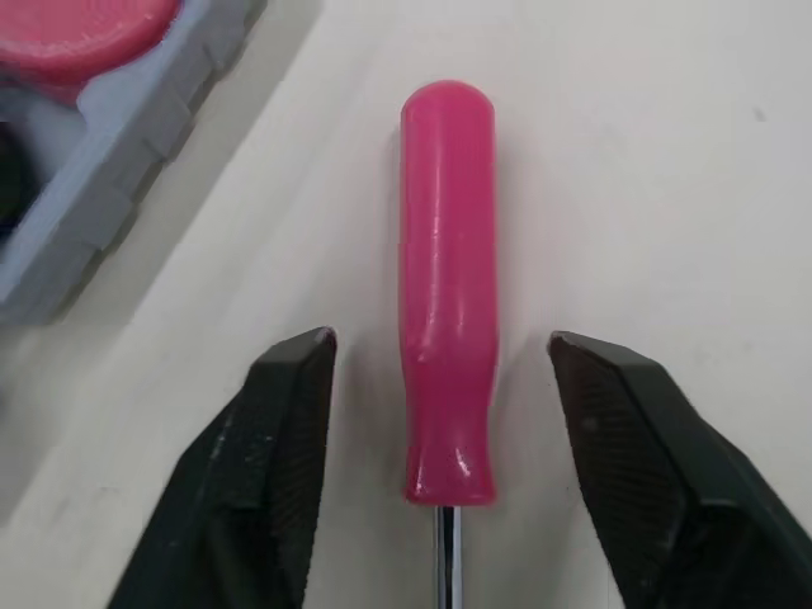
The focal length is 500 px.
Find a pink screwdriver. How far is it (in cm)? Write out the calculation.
Location: (449, 316)
Opposite edges: (401, 345), (497, 345)
Apparent size = 497 - 401 = 96 px
Physical size ≈ 2.0 cm
Depth = focal length * physical size / apparent size = 500 * 2.0 / 96 = 10.4 cm
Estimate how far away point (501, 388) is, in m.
0.107
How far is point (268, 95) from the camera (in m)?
0.124
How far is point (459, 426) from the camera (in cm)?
9.4
